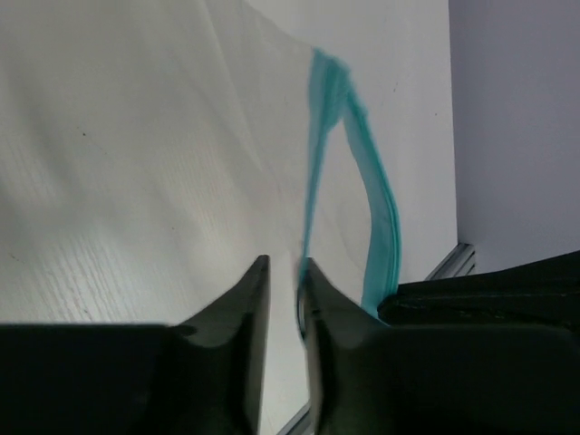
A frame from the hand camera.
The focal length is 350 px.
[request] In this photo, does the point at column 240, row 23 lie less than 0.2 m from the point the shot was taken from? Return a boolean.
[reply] false
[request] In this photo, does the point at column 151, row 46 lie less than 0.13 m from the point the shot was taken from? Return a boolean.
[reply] false
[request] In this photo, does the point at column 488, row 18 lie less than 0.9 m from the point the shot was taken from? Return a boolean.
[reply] true
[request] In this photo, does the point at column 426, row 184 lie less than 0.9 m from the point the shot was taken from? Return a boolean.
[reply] true
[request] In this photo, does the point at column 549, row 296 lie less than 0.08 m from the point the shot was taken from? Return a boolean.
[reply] false
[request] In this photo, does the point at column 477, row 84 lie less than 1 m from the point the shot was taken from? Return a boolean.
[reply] true
